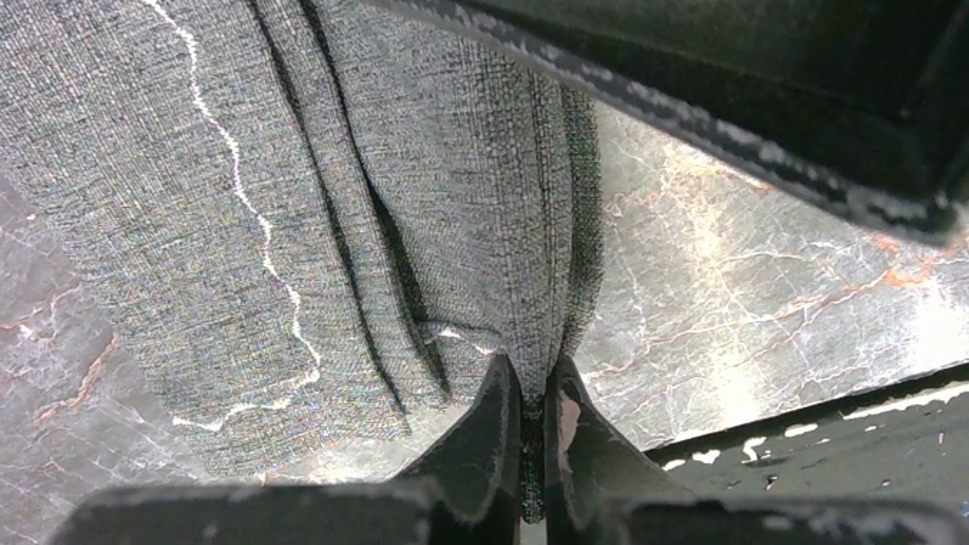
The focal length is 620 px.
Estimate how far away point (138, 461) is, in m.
0.210
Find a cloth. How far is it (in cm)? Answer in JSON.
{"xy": [303, 172], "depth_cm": 16.1}
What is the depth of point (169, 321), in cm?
17.8
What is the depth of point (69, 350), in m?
0.189
